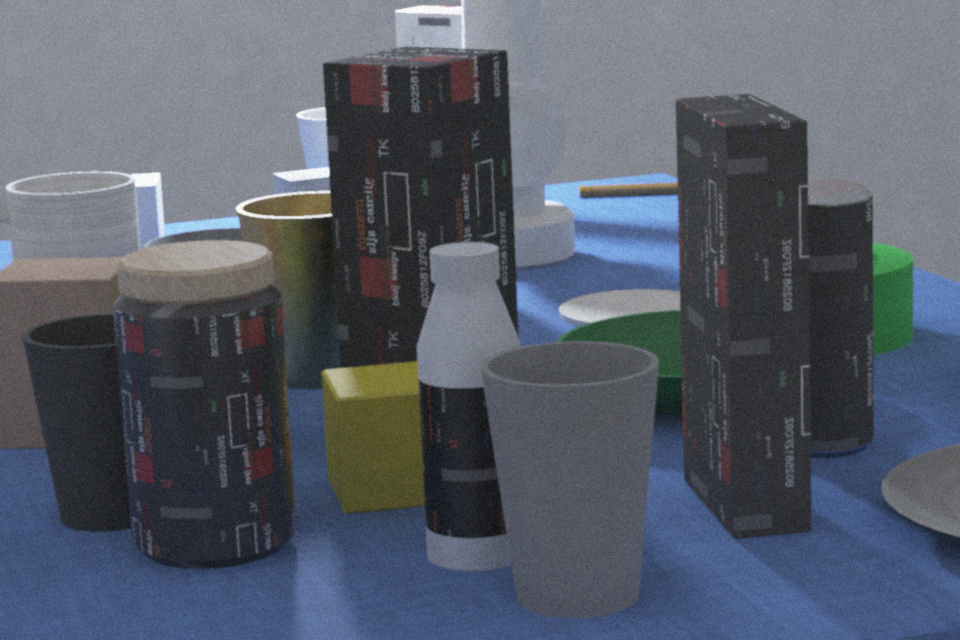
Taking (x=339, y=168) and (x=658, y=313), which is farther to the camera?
(x=658, y=313)

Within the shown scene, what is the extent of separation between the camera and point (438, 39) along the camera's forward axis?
1804 millimetres

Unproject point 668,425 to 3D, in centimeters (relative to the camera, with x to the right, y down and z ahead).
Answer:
(10.0, 5.6, 124.6)

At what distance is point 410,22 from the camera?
181.5cm

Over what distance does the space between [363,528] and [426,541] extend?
38mm

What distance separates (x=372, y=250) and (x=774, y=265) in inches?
10.48

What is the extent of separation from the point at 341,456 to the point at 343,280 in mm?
154

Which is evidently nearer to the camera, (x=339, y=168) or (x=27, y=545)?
(x=27, y=545)

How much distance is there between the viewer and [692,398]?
43.99 inches

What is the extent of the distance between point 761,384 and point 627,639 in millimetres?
156

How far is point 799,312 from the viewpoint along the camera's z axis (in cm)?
104.1

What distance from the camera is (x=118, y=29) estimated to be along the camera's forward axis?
4.34 meters

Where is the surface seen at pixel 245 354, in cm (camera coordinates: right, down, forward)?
(-10.3, 1.5, 103.1)

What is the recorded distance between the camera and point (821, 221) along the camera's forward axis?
1.14 m

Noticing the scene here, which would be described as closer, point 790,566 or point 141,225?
point 790,566

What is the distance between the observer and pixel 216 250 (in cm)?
105.9

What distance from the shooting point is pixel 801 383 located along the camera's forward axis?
1.05 m
